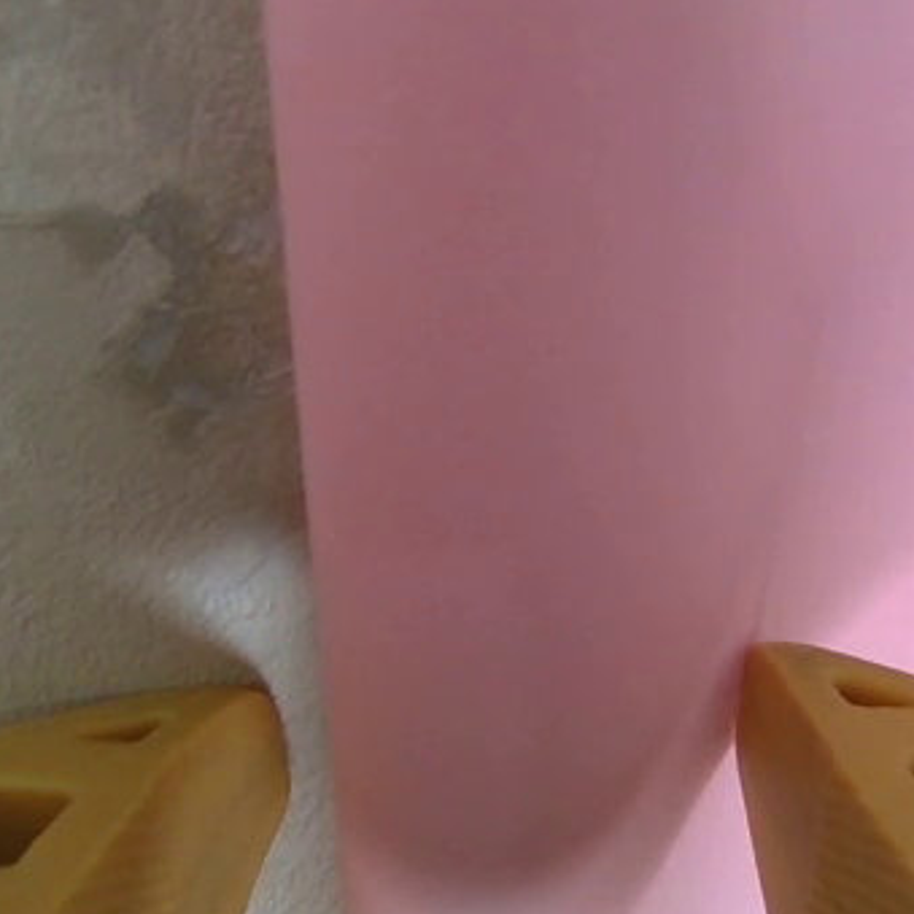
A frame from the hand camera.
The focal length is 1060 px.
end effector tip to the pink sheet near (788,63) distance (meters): 0.059
